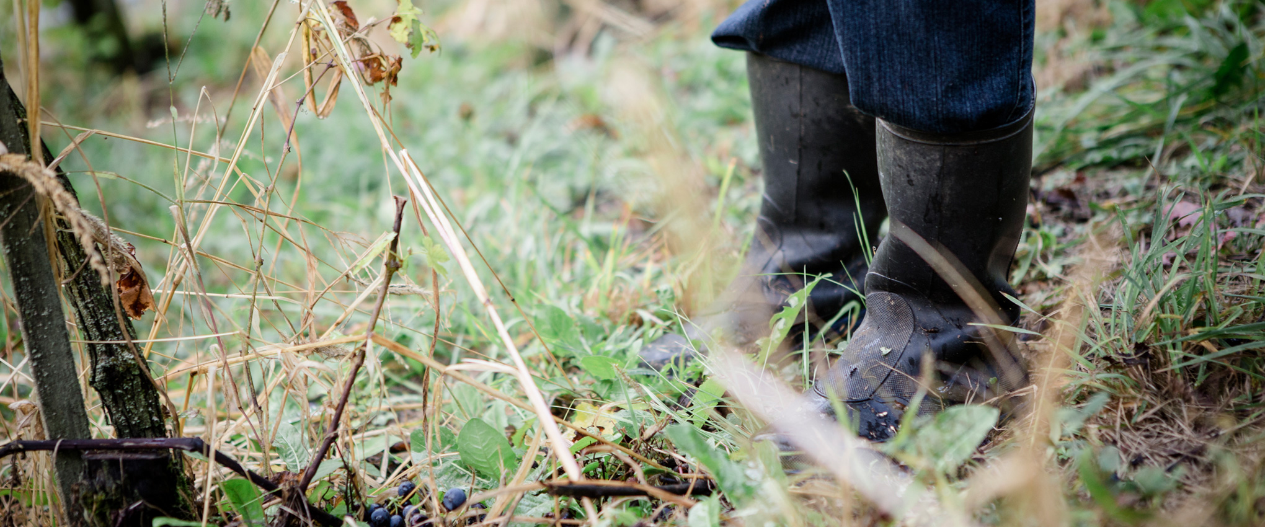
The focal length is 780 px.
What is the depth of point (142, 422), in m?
0.55
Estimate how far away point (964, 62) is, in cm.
56.8
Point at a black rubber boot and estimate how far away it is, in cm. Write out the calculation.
Location: (918, 294)
Opposite edges: (887, 439), (981, 133)
Apparent size = √((981 − 887)² + (439 − 133)²) = 320 px
True size ≈ 27.2 cm
Depth = focal length × true size / apparent size = 780 × 27.2 / 320 = 66.3 cm
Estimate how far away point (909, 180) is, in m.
0.64
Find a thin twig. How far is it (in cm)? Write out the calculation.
Location: (359, 353)
Opposite edges: (306, 489), (407, 201)
Apparent size = √((407 − 306)² + (489 − 201)²) = 305 px
True size ≈ 21.1 cm
Depth = focal length × true size / apparent size = 780 × 21.1 / 305 = 54.0 cm
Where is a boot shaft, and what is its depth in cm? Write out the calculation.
Location: (812, 167)
Opposite edges: (797, 66), (825, 271)
Apparent size = √((825 − 797)² + (271 − 66)²) = 207 px
True size ≈ 21.9 cm
Depth = focal length × true size / apparent size = 780 × 21.9 / 207 = 82.5 cm
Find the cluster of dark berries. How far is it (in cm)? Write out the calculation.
Location: (412, 509)
Opposite edges: (364, 516), (481, 503)
Apparent size = √((481 − 364)² + (516 − 503)²) = 118 px
True size ≈ 9.0 cm
Depth = focal length × true size / apparent size = 780 × 9.0 / 118 = 59.5 cm
